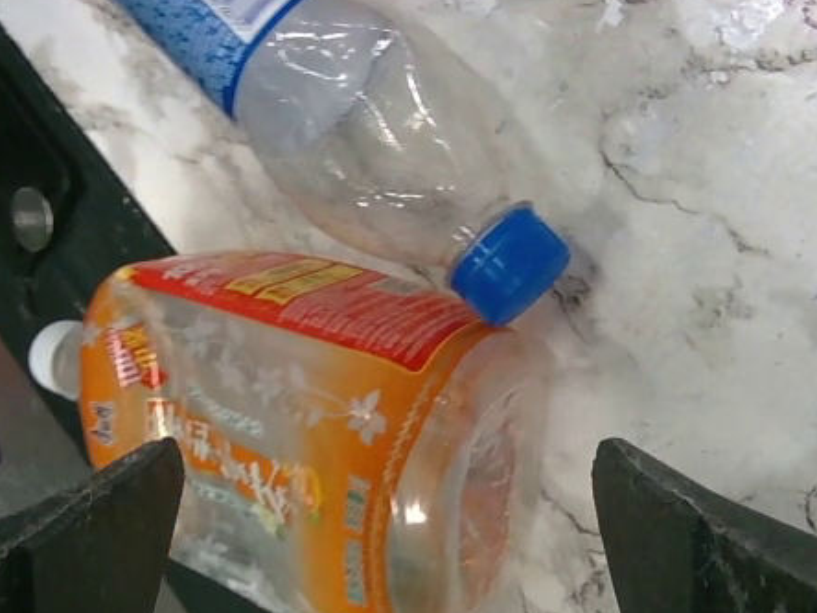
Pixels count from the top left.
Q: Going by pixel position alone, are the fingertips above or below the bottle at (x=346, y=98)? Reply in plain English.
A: The fingertips appear below the bottle at (x=346, y=98) in the 2D image.
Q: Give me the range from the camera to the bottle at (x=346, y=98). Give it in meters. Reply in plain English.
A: About 0.187 m.
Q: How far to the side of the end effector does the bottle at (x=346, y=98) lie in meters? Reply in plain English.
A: About 0.011 m left.
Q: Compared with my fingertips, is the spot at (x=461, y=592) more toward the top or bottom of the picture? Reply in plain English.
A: The spot at (x=461, y=592) is nearer the bottom of the picture than the fingertips.
